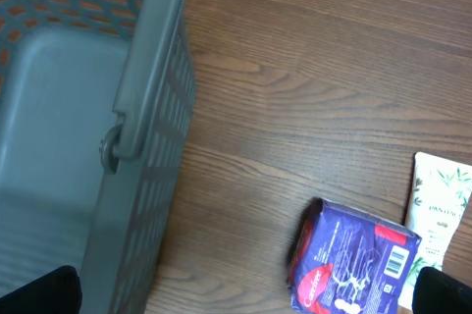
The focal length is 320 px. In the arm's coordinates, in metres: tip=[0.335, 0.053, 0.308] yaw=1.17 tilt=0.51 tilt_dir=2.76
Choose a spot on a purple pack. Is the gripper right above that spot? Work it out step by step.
Purple pack: at (356, 248)
Spot straight below the gripper: (243, 210)
Gap right in the picture: about 0.125 m
Gap up in the picture: about -0.036 m
Picture right, in the arm's axes = (cos(yaw), sin(yaw)) = (cos(1.17), sin(1.17)) = (0.390, 0.921)
Picture up, in the arm's axes = (-sin(yaw), cos(yaw)) = (-0.921, 0.390)
Move = gap right * picture right + gap up * picture up = 0.125 * (0.390, 0.921) + (-0.036) * (-0.921, 0.390) = (0.082, 0.101) m
Goal = tip + move = (0.335, 0.053) + (0.082, 0.101) = (0.417, 0.154) m
Length of the move = sqrt(0.082^2 + 0.101^2) = 0.130 m
Lined up (within 0.02 m)? 0.130 >= 0.02, so no
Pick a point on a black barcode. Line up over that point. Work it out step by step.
Black barcode: at (398, 255)
Spot straight below the gripper: (243, 210)
Gap right in the picture: about 0.172 m
Gap up in the picture: about -0.044 m
Picture right, in the arm's axes = (cos(yaw), sin(yaw)) = (cos(1.17), sin(1.17)) = (0.390, 0.921)
Picture up, in the arm's axes = (-sin(yaw), cos(yaw)) = (-0.921, 0.390)
Move = gap right * picture right + gap up * picture up = 0.172 * (0.390, 0.921) + (-0.044) * (-0.921, 0.390) = (0.108, 0.141) m
Goal = tip + move = (0.335, 0.053) + (0.108, 0.141) = (0.443, 0.194) m
Length of the move = sqrt(0.108^2 + 0.141^2) = 0.178 m
Lined up before moving (within 0.02 m)? 0.178 >= 0.02, so no
